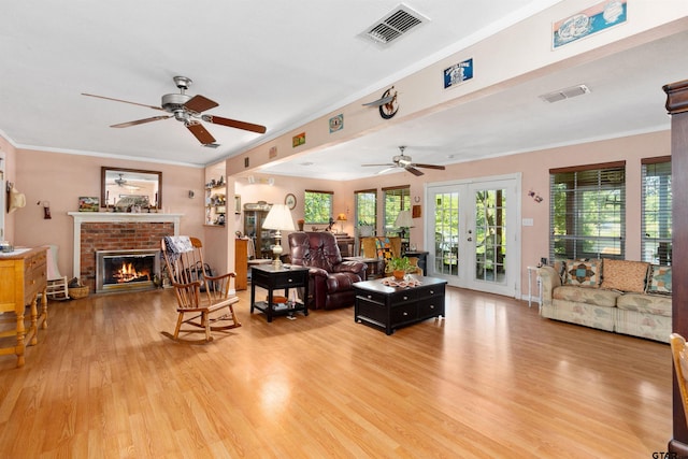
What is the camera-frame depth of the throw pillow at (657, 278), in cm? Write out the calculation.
Opposite edges: (659, 265), (659, 294)
True size across the view ≈ 32.8 cm
Apparent size = 294 − 265 = 29 px
Focal length ≈ 350 px
Depth = focal length × true size / apparent size = 350 × 32.8 / 29 = 395.9 cm
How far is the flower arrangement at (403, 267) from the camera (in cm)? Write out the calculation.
Opposite edges: (390, 258), (404, 278)
True size across the view ≈ 30.0 cm
Apparent size = √((404 − 390)² + (278 − 258)²) = 24 px
Depth = focal length × true size / apparent size = 350 × 30.0 / 24 = 437.5 cm
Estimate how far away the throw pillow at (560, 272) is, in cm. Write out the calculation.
Opposite edges: (559, 260), (560, 285)
True size across the view ≈ 33.3 cm
Apparent size = √((560 − 559)² + (285 − 260)²) = 25 px
Depth = focal length × true size / apparent size = 350 × 33.3 / 25 = 466.2 cm
